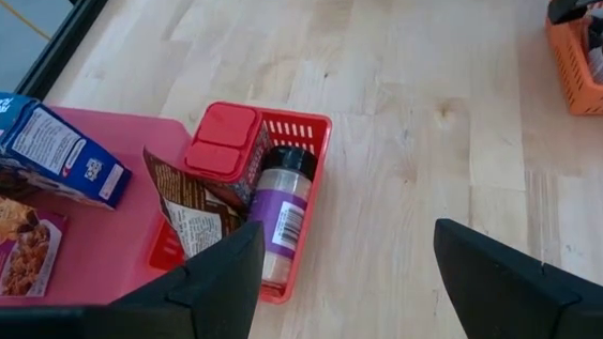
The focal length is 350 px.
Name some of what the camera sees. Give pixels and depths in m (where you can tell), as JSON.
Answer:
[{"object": "purple-pink carton", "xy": [9, 242], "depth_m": 0.283}, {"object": "red two-lobed lid box", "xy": [224, 144], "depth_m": 0.260}, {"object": "blue carton", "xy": [51, 151], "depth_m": 0.270}, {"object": "brown snack pouch", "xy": [189, 213], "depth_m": 0.242}, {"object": "small red mesh basket", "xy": [303, 206]}, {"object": "purple-labelled jar", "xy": [279, 206], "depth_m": 0.270}]

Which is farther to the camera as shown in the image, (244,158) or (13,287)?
(13,287)

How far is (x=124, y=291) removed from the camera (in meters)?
0.31

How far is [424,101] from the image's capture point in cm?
35.2

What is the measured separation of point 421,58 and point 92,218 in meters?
0.38

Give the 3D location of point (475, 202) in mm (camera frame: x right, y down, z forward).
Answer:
(153, 29, 298)

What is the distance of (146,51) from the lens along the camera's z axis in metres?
0.44

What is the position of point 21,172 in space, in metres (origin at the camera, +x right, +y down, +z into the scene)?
(-0.229, 0.003, 0.291)

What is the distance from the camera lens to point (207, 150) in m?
0.26

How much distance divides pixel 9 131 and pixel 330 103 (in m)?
0.27

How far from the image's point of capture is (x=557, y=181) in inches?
11.64

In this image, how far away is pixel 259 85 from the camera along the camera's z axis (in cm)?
39.2

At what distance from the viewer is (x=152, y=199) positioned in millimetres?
344

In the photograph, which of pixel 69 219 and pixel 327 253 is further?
pixel 69 219

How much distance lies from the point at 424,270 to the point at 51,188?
336 mm

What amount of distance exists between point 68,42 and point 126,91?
0.406ft

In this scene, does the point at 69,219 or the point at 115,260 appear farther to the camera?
the point at 69,219

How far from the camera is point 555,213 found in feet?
0.93
